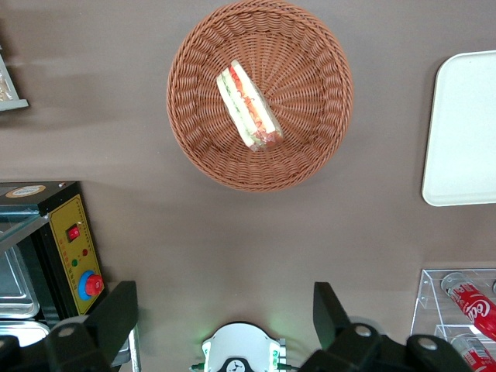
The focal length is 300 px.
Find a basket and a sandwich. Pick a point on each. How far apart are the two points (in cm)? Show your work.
Basket: at (202, 132), depth ≈ 53.5 cm
Sandwich: at (248, 105), depth ≈ 43.7 cm
Offset in the image plane ≈ 8.4 cm
Depth offset = 53.5 - 43.7 = 9.8 cm
Total distance = √(offset in the image plane² + depth offset²) = √(8.4² + 9.8²) = 12.9 cm
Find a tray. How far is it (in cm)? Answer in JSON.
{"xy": [461, 132], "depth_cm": 52.3}
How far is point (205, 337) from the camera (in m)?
0.739
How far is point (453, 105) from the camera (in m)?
0.507
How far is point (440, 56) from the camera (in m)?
0.483
